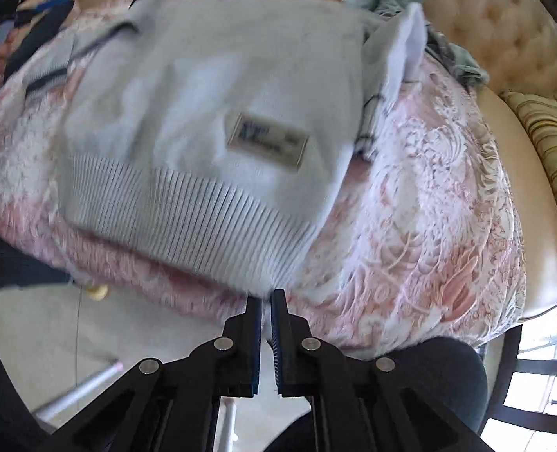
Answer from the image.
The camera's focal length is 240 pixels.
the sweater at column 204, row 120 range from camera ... 13.1 centimeters
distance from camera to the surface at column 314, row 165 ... 13.3 centimeters
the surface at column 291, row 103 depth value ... 14.0 centimeters
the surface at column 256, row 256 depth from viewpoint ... 12.8 centimeters
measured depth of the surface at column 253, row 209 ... 12.9 centimeters
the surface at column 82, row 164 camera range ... 12.4 centimeters
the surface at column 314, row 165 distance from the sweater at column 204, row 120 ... 7.1 centimeters
